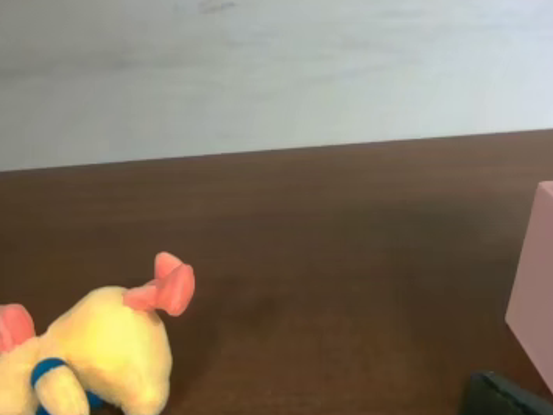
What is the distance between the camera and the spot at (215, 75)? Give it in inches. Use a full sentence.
The distance from the camera to the spot at (215, 75) is 22.7 in.
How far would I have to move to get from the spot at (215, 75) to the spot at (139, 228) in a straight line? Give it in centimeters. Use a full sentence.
The distance from the spot at (215, 75) to the spot at (139, 228) is 20.6 cm.
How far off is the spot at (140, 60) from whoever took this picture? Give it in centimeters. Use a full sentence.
The spot at (140, 60) lies at roughly 56.3 cm from the camera.
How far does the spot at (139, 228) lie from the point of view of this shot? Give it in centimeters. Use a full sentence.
The spot at (139, 228) sits 48.0 cm from the camera.
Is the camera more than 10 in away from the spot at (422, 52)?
yes
